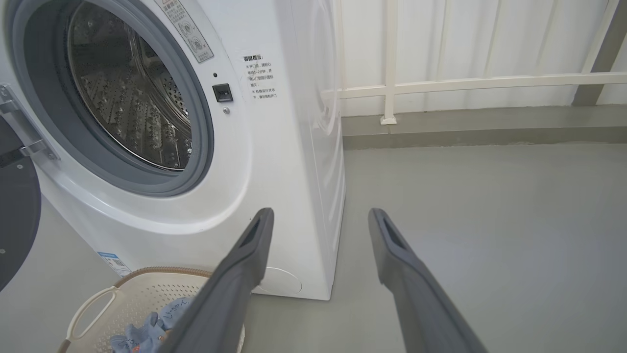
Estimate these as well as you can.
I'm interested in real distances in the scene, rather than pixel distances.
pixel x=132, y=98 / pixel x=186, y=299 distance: 52.0 cm
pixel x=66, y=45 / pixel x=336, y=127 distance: 52.5 cm
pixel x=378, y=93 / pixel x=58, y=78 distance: 96.8 cm
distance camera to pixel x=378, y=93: 101.7 cm
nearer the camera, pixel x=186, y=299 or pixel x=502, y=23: Pixel x=186, y=299
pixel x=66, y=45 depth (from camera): 37.3 cm
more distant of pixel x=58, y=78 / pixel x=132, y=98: Pixel x=132, y=98
